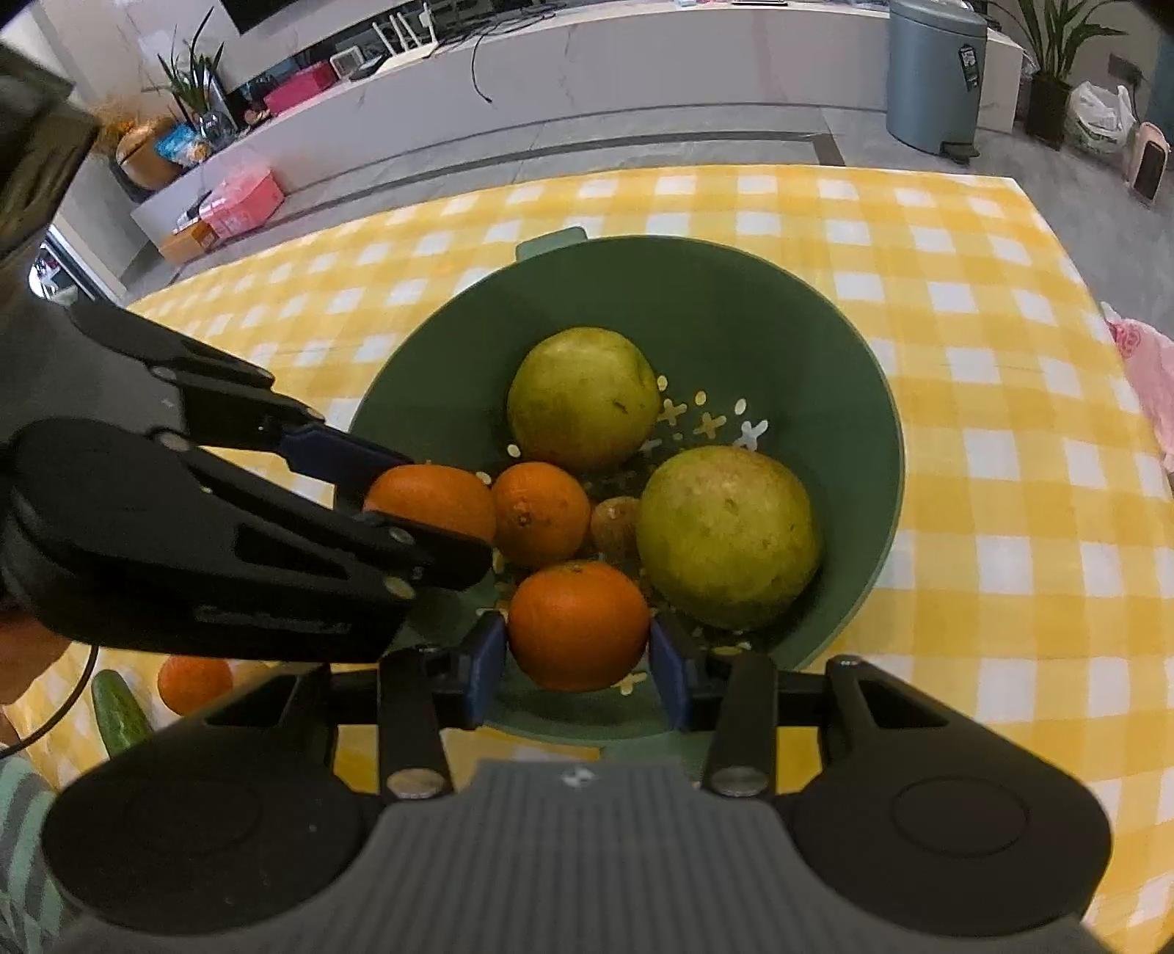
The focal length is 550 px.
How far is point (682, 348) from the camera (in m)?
0.240
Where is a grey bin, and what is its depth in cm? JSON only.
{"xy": [923, 124], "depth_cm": 89.1}
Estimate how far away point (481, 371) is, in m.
0.239
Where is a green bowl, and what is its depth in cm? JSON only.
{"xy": [723, 323], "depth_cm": 21.8}
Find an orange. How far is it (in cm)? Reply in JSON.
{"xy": [577, 624], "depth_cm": 12.8}
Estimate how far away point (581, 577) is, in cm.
13.5
